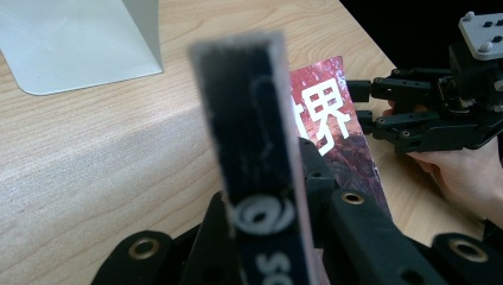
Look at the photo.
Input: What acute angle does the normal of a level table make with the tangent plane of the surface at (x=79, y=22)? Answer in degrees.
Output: 89 degrees
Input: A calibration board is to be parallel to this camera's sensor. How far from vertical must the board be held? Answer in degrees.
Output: 52 degrees
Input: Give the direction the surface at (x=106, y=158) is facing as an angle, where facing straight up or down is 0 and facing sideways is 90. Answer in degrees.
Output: 0 degrees
